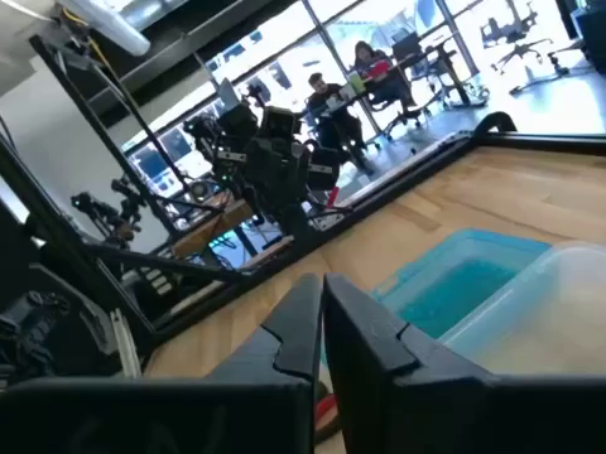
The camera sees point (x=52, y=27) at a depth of 2.988 meters.
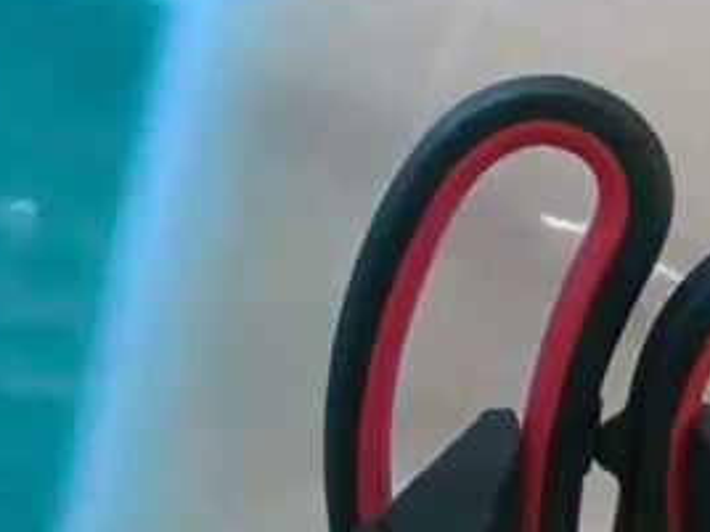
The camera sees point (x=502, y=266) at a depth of 0.178 meters.
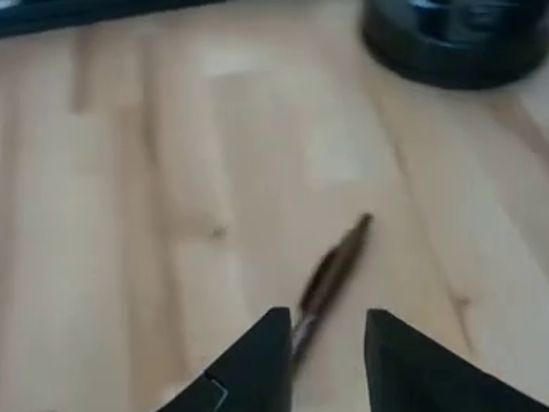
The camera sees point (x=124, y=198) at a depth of 0.278 meters.
